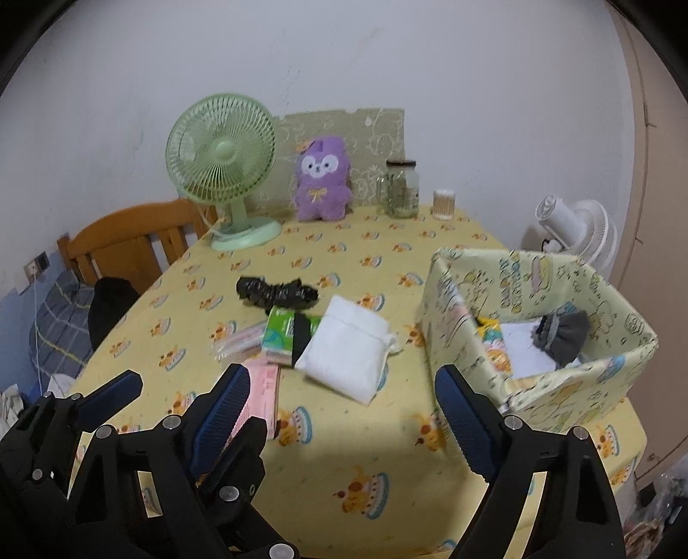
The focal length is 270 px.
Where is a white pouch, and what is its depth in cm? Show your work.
Position in the image: (348, 351)
Opposite edges: (314, 330), (385, 368)
Size in pixels = sqrt((385 - 314)**2 + (368 - 330)**2) = 81 px
Actual size ~ 7.2 cm
Distance from the camera = focal length * actual size / size in pixels = 270 * 7.2 / 81 = 24.0 cm
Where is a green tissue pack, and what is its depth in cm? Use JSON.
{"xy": [282, 329], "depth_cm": 24.7}
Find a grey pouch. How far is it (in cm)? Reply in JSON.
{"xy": [563, 329], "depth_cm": 19.9}
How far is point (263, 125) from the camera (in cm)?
40.6
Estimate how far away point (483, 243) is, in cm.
47.7
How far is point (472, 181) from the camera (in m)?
0.659
